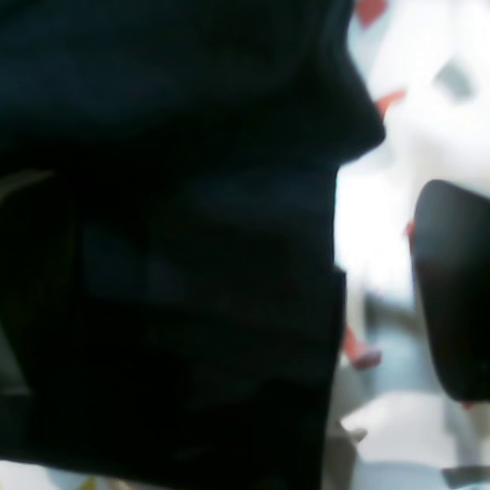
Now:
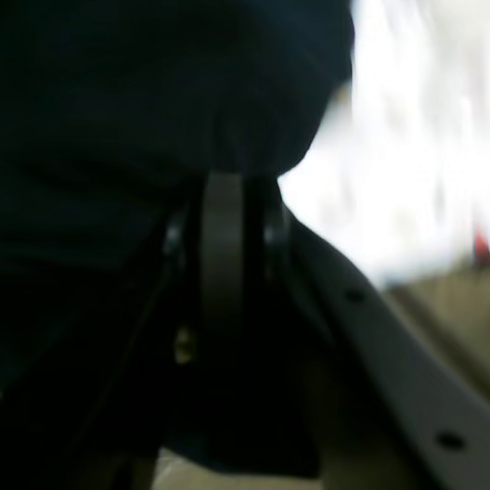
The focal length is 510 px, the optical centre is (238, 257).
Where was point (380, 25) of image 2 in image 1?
out of view
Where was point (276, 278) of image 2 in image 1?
on the gripper
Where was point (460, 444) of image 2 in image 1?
on the gripper
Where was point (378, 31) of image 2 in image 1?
out of view
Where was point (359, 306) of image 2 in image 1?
on the gripper
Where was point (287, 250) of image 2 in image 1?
on the gripper
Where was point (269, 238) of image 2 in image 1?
on the gripper
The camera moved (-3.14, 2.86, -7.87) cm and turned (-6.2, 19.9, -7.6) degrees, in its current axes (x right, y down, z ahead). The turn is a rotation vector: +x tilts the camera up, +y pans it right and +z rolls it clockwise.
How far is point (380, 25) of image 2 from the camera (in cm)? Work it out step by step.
In image 1: out of view, so can't triangulate
Depth ≈ 19.1 cm
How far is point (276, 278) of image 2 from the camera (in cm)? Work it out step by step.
In image 1: it moves with the camera, so can't triangulate
Depth ≈ 9.0 cm
